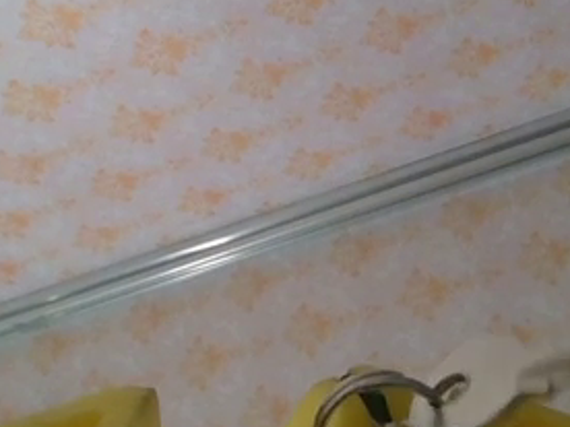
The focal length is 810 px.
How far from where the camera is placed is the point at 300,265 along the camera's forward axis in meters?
0.884

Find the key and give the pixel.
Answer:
(511, 372)

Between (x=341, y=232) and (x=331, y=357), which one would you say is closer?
(x=331, y=357)

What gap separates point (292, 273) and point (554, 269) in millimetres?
270

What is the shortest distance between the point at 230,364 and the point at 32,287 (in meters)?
0.258

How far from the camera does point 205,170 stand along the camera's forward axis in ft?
2.681

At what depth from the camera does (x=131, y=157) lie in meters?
0.783

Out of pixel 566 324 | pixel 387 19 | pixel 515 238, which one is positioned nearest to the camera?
pixel 387 19

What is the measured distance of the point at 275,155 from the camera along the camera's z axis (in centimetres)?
81.6

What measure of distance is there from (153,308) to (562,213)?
0.452 meters

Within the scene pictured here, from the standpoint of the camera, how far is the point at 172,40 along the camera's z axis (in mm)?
663

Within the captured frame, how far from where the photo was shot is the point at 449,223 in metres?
0.845

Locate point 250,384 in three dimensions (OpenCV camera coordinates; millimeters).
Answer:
(-34, 170, 840)

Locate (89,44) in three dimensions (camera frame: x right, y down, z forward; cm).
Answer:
(-16.0, -13.9, 65.3)

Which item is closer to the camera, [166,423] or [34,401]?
[166,423]

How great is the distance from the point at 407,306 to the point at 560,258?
0.512 feet

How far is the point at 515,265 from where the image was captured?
2.627ft

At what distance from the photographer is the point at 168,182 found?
823 mm
